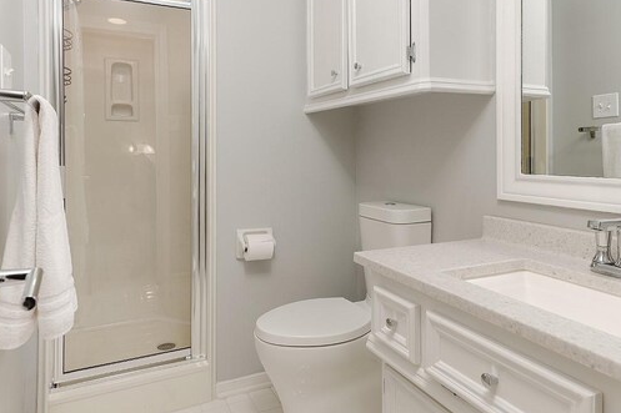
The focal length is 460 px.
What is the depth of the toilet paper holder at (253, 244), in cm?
216.2
